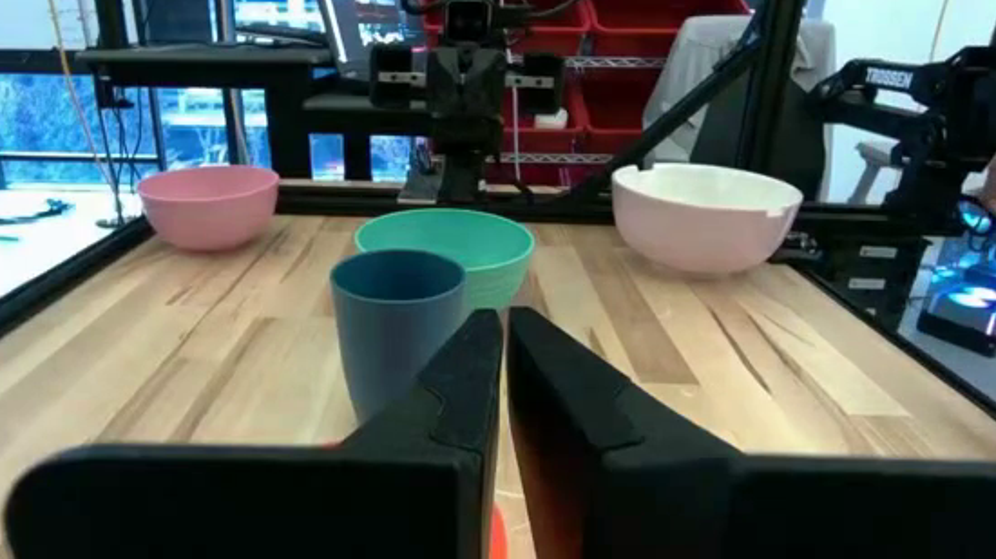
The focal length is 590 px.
Operator: How deep is the green bowl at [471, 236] relative to the fingertips, in the gripper's pointing direction? Use centimetres. Return JSON.
Robot: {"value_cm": 36.6}
